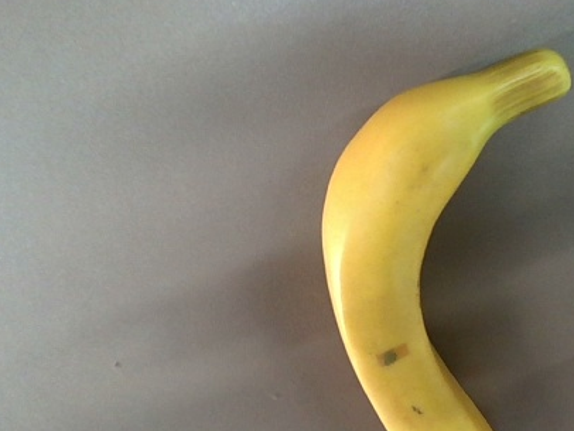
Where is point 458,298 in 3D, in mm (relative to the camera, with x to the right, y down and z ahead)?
(70, 34, 216)

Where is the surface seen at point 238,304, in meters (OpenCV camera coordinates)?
(-0.020, 0.038, 0.232)

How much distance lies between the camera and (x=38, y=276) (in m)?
0.242

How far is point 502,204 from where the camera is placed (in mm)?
198

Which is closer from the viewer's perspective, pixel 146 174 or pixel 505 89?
pixel 505 89

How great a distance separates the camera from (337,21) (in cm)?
18.5

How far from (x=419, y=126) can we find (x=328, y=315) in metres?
0.098

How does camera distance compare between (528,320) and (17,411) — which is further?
(17,411)

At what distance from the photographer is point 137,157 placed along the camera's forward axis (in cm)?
21.4

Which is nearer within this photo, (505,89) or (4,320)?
(505,89)

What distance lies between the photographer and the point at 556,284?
20.7 cm

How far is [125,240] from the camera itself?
0.750 feet

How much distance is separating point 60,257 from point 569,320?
0.212m

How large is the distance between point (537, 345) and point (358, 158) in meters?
0.120

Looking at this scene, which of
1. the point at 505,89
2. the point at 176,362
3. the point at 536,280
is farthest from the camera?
the point at 176,362

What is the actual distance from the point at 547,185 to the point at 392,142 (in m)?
0.072

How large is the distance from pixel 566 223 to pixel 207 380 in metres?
0.168

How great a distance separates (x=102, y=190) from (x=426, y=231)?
0.414 ft

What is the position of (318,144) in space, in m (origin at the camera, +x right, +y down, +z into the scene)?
(0.012, -0.025, 0.201)

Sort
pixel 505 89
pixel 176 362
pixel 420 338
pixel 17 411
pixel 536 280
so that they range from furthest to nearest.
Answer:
pixel 17 411
pixel 176 362
pixel 536 280
pixel 420 338
pixel 505 89

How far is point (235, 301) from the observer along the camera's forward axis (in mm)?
232

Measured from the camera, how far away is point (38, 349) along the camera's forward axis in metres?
0.258

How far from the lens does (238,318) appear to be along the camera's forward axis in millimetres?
235
